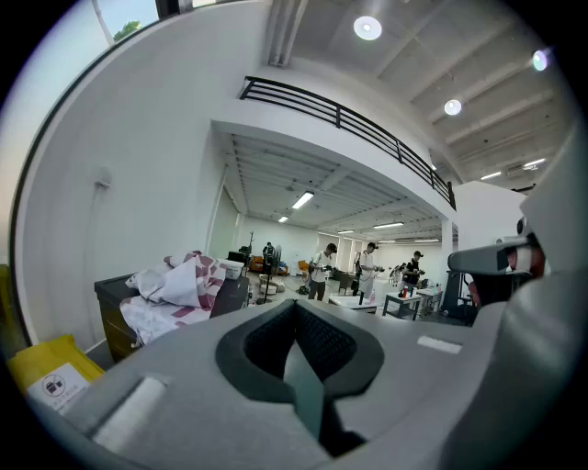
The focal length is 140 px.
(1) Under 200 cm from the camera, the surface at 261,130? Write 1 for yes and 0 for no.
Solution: 1
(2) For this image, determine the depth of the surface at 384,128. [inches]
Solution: 82.9 in
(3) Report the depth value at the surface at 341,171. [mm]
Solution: 2120 mm
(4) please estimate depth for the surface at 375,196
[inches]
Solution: 119.0 in
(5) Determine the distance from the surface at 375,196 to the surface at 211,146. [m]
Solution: 3.396 m
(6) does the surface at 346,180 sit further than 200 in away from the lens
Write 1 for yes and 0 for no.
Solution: 0
